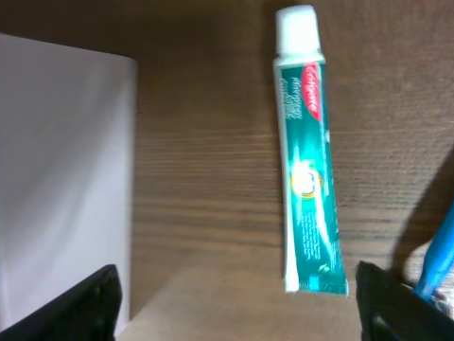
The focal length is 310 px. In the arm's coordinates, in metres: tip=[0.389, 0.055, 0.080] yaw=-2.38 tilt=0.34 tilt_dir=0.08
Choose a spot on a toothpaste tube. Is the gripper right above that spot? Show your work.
Toothpaste tube: pixel (314, 270)
Going straight down, the gripper lands at: (272, 198)
Error right in the image: about 0.026 m
Error up in the image: about -0.036 m
Image right, in the arm's axes = (cos(yaw), sin(yaw)) = (cos(-2.38), sin(-2.38)) = (-0.724, -0.690)
Image up, in the arm's axes = (-sin(yaw), cos(yaw)) = (0.690, -0.724)
Move = error right * image right + error up * image up = 0.026 * (-0.724, -0.690) + (-0.036) * (0.690, -0.724) = (-0.044, 0.008) m
Target = tip + move = (0.389, 0.055) + (-0.044, 0.008) = (0.345, 0.063) m
Distance to move = sqrt((-0.044)^2 + 0.008^2) = 0.045 m
Lined up (within 0.02 m)? 0.045 >= 0.02, so no
